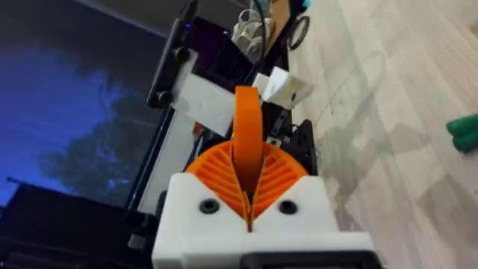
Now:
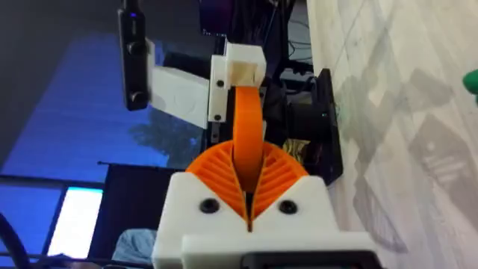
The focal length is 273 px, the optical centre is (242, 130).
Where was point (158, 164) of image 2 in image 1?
[79, 195]
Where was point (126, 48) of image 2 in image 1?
[172, 51]
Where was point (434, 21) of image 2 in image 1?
[414, 92]
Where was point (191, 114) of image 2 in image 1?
[215, 120]
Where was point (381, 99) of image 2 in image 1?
[365, 144]
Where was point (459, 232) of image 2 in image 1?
[437, 239]
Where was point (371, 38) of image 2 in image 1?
[357, 99]
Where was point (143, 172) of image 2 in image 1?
[61, 199]
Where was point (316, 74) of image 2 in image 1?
[297, 123]
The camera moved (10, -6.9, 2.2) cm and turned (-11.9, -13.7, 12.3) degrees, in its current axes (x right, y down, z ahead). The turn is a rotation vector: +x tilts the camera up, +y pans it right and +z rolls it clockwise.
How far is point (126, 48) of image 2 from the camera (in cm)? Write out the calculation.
Match in image 1: (172, 51)
Lens distortion: small
Without the rotation = (172, 51) rotated by (11.9, 13.7, -12.3) degrees = (214, 1)
Shift in x = 214 - 126 = 88 px
Pixels from centre = 214 - 242 = -28 px
Depth = (focal length · move right - pixels from centre · move ahead) / shift = (273 · 10 - (-28) · 2.2) / 88 = (2730 - (-61.6)) / 88 = 2791.6 / 88 = 31.7 cm
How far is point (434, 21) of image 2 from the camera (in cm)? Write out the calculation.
Match in image 1: (414, 92)
Lens distortion: small
Without the rotation = (414, 92) rotated by (11.9, 13.7, -12.3) degrees = (519, -40)
Shift in x = 519 - 434 = 85 px
Pixels from centre = 519 - 242 = 277 px
Depth = (focal length · move right - pixels from centre · move ahead) / shift = (273 · 10 - 277 · 2.2) / 85 = (2730 - 609.4) / 85 = 2120.6 / 85 = 24.9 cm
